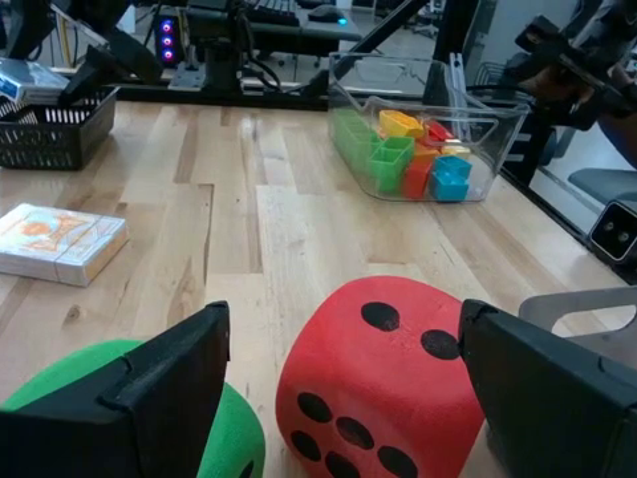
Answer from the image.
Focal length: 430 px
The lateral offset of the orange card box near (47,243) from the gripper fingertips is 7.9 inches to the left.
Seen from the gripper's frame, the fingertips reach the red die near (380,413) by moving 0.6 inches to the right, 2.2 inches down and 1.1 inches forward.
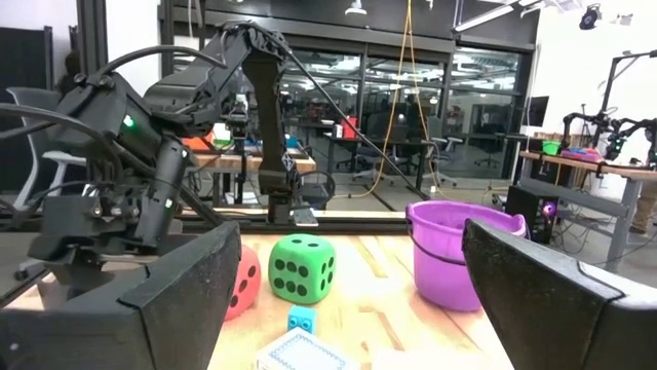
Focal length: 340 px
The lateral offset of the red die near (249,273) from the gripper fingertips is 4.5 inches to the left.
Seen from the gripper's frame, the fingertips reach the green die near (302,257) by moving 1.8 inches to the left, 8.1 inches down and 11.9 inches forward.
